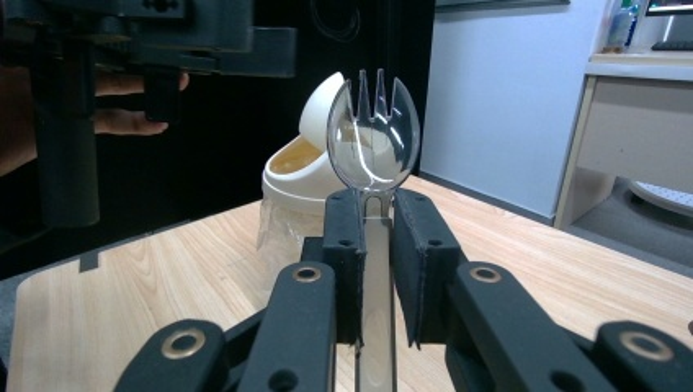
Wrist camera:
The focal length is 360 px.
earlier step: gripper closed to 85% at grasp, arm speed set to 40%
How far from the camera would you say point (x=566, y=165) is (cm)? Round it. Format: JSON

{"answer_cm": 141}

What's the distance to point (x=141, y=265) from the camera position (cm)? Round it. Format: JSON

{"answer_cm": 46}

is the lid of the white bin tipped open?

yes, it's open

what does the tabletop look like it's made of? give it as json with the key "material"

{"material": "wood or wood-look laminate"}

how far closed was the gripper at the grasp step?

85% closed

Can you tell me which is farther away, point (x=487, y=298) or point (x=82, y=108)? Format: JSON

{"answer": "point (x=82, y=108)"}

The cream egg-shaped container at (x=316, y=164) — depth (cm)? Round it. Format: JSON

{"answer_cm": 30}

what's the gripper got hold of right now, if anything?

it's holding a clear plastic spork by the handle.

